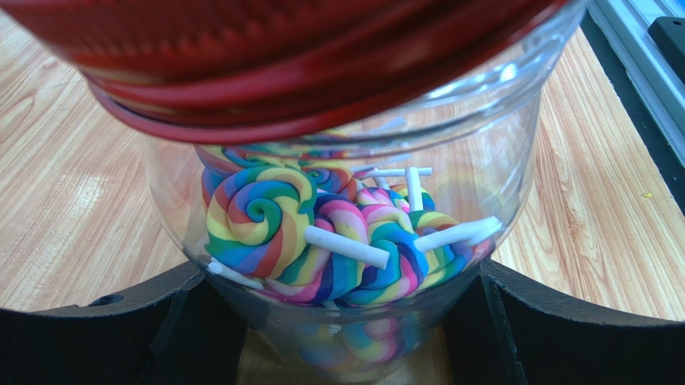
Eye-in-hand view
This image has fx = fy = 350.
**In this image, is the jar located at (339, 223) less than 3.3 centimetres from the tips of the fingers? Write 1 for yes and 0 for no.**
0

